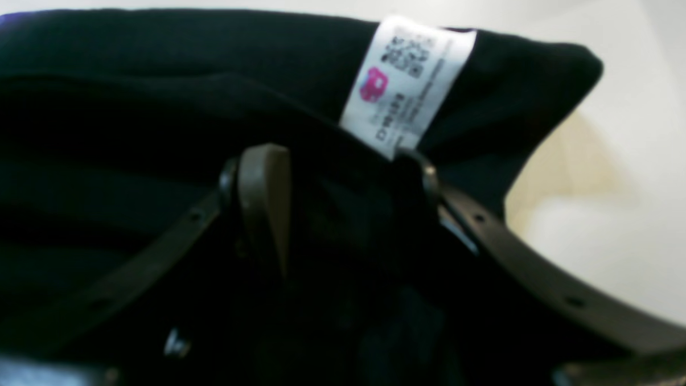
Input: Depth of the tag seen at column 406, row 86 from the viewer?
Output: Roughly 4.0 inches
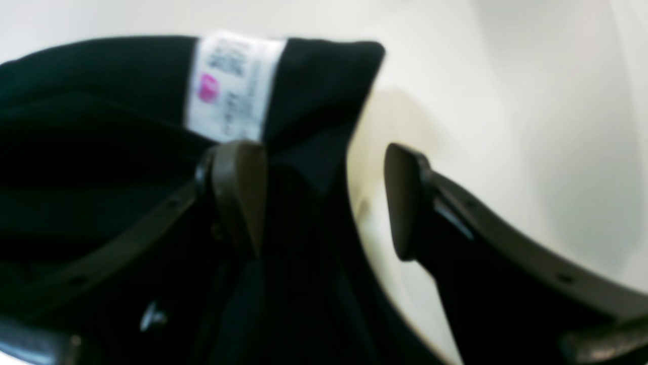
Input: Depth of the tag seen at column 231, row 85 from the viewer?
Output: Roughly 4.4 inches
